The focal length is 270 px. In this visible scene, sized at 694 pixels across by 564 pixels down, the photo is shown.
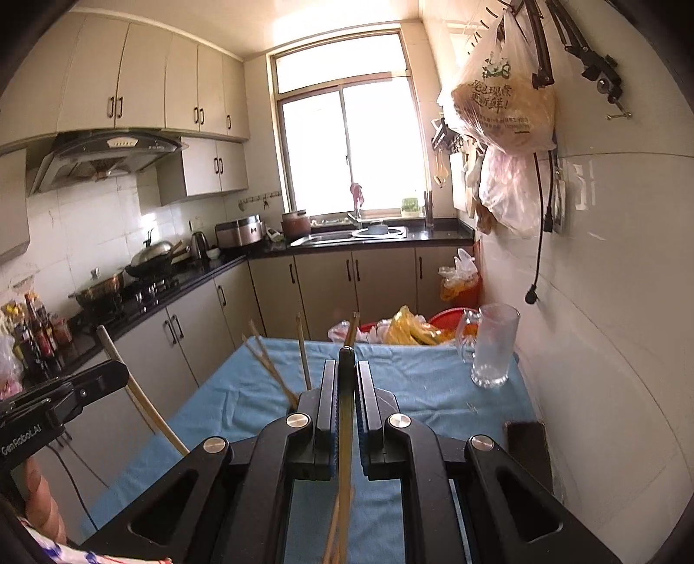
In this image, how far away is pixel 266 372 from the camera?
59.2 cm

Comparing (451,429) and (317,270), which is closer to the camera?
(451,429)

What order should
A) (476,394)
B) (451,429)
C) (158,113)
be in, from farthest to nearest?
(158,113) > (476,394) > (451,429)

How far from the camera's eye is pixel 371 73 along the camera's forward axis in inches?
60.80

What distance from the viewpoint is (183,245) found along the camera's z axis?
123.8 cm

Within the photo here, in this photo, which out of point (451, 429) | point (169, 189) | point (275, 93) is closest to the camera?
point (451, 429)

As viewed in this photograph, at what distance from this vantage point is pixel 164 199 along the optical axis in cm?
146.5

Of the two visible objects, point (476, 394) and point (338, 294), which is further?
point (338, 294)

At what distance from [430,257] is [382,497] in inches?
51.66

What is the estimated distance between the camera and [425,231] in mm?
1588

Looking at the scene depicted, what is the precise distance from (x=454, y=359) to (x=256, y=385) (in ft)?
1.461

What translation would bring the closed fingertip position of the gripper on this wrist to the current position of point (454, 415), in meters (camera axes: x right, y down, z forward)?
(0.196, 0.167, 0.278)

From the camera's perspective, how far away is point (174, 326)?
43.74 inches

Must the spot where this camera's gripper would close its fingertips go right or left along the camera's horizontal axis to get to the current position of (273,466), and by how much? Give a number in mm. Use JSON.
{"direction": "left", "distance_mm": 19}

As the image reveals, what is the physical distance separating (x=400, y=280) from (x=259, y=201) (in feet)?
4.608

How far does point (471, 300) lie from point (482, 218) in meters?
0.469

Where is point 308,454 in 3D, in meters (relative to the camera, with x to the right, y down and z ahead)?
(-0.010, 0.045, 0.068)

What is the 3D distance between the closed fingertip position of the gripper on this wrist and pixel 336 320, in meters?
1.616

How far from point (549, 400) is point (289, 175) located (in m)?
2.256

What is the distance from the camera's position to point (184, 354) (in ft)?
3.811

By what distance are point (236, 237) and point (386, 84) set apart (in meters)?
1.655

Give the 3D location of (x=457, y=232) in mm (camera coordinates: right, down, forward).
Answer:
(688, -402, 1457)

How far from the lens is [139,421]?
82.8 cm

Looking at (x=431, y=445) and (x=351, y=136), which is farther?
(x=351, y=136)

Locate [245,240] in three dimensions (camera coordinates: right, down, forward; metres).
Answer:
(-0.649, -0.398, 1.678)

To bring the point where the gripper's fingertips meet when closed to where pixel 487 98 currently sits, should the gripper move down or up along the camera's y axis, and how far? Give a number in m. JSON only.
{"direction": "up", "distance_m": 0.422}

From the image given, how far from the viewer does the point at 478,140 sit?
19.09 inches
